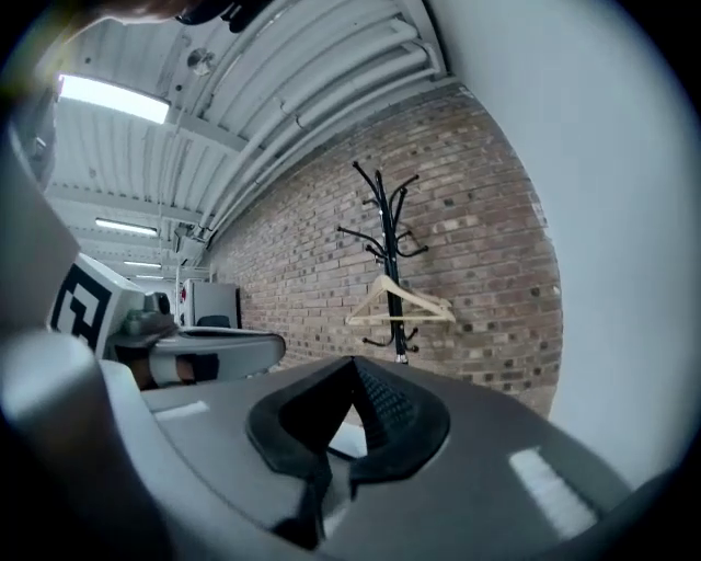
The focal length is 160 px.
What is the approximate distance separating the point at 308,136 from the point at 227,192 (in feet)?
5.01

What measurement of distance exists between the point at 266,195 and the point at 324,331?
59.89 inches

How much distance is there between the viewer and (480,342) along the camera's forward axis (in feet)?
1.83

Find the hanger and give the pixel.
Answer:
[397,305]

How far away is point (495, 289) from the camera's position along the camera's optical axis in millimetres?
542

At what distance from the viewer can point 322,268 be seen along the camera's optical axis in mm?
1037

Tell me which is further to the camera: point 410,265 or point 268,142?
point 268,142

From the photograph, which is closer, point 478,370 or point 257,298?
point 478,370

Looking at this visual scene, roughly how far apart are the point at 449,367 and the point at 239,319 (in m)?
2.10

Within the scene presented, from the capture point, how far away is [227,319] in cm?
118.7

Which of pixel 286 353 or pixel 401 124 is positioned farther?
pixel 286 353

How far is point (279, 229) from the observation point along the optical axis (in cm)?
134.0

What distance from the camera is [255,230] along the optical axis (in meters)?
1.61

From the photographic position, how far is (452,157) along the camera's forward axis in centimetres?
64.0

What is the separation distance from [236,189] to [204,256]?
2945 mm

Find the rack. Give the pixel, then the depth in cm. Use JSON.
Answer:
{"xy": [383, 218], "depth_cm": 59.1}

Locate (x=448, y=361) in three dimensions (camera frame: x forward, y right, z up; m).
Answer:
(0.621, 0.422, -0.373)

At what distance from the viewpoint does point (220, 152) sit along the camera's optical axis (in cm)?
127.6

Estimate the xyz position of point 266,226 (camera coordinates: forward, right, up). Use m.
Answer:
(1.481, -0.830, 0.483)
